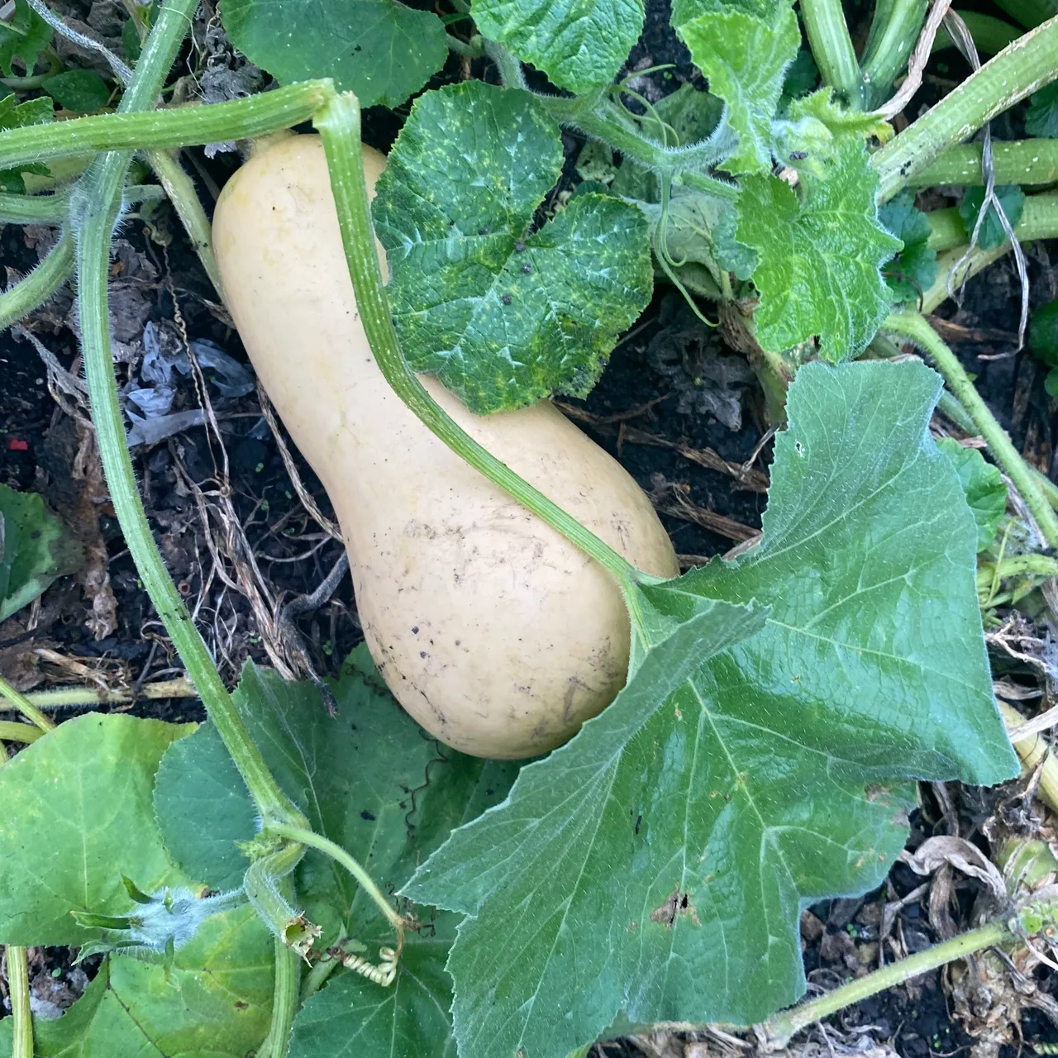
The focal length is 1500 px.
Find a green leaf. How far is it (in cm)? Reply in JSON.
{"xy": [495, 255], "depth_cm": 55.5}
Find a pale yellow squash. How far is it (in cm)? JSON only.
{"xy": [421, 503], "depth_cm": 58.2}
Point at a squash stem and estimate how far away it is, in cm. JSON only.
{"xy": [388, 346], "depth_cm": 52.3}
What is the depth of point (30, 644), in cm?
68.9
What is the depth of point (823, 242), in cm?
53.7
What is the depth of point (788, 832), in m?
0.571
